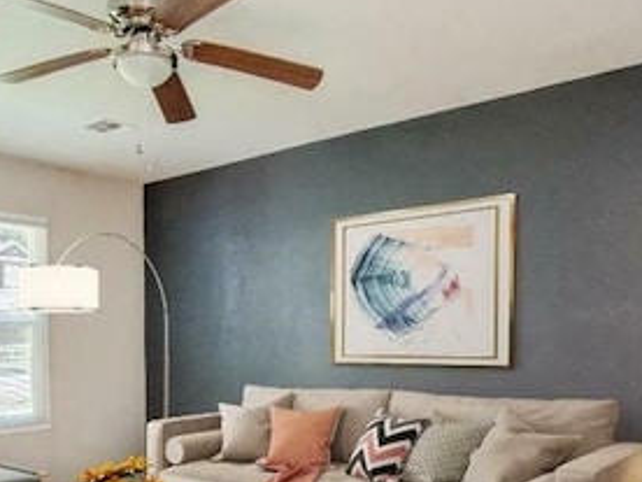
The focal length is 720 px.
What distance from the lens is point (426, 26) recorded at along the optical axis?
312 cm

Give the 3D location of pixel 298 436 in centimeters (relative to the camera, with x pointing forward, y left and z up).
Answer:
(396, 13, -110)

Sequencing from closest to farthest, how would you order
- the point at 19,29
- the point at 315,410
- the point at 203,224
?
the point at 19,29 < the point at 315,410 < the point at 203,224

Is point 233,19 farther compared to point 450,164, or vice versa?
point 450,164

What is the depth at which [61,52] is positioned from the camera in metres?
3.22

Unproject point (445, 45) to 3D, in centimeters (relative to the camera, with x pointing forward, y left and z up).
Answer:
(334, -53, 84)

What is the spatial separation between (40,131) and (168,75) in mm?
1996

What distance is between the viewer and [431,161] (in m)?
4.36

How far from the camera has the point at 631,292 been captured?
143 inches

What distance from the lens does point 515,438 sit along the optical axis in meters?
3.27

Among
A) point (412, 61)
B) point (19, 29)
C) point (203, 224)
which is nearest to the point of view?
point (19, 29)

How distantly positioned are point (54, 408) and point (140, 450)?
2.95 feet

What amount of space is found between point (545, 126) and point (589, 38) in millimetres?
686

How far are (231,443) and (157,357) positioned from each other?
1.71 m

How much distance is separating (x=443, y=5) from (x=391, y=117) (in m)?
1.51

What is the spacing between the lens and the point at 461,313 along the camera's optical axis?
4.13 metres

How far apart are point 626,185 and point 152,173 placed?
3.35m

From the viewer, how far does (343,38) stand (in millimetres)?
3207

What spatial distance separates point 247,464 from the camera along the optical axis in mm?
4088

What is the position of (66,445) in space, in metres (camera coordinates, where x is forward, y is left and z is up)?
(4.98, 1.85, -1.49)

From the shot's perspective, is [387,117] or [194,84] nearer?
[194,84]

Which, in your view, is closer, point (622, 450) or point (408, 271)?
point (622, 450)

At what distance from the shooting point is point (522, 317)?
12.9 feet
